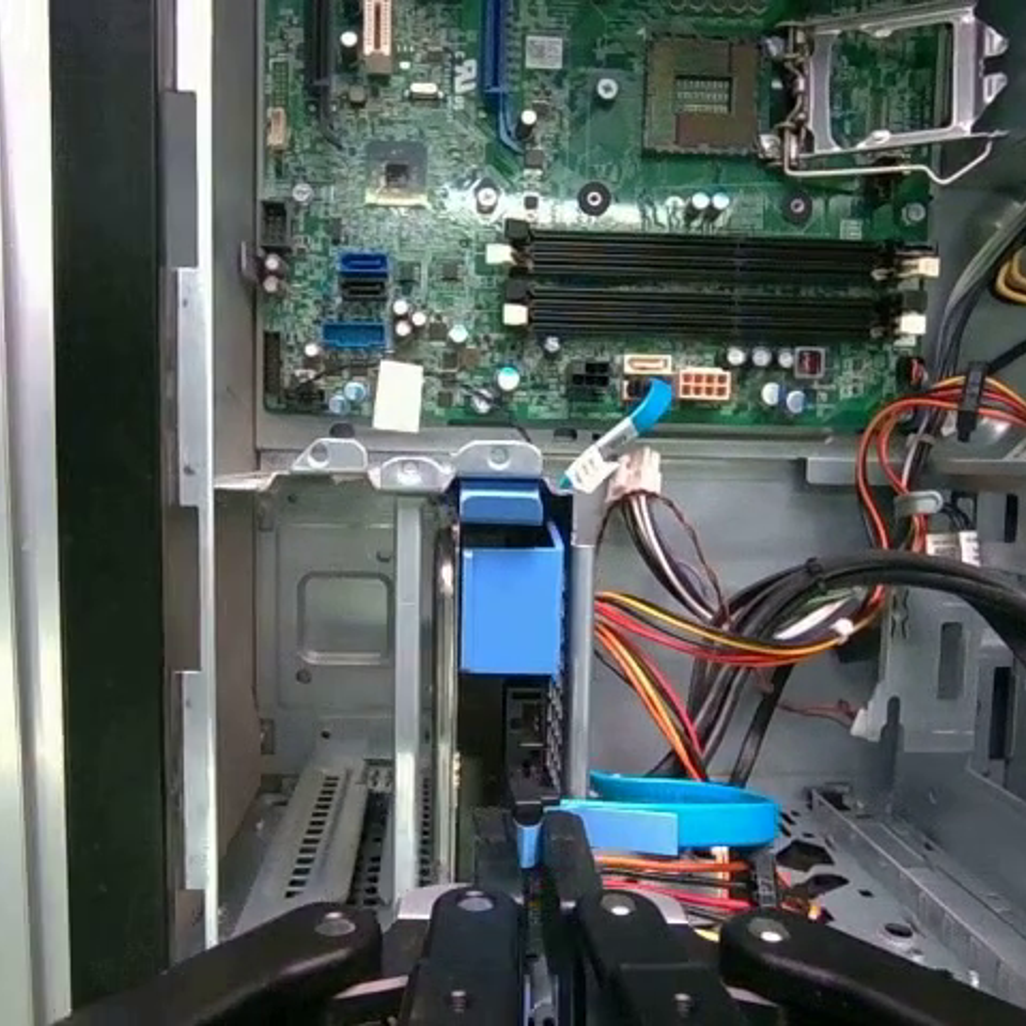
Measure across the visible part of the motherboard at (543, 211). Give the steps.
True size ≈ 24.5 cm
Edge pixels: (262, 207), (929, 217)
Apparent size = √((929 − 262)² + (217 − 207)²) = 667 px
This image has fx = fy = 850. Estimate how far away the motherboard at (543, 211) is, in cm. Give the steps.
Distance from the camera = focal length × true size ÷ apparent size = 850 × 24.5 ÷ 667 = 31.2 cm
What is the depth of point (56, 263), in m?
0.15
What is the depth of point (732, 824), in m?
0.17
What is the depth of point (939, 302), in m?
0.32
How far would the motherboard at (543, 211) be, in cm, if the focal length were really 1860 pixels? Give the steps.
Distance from the camera = focal length × true size ÷ apparent size = 1860 × 24.5 ÷ 667 = 68.3 cm
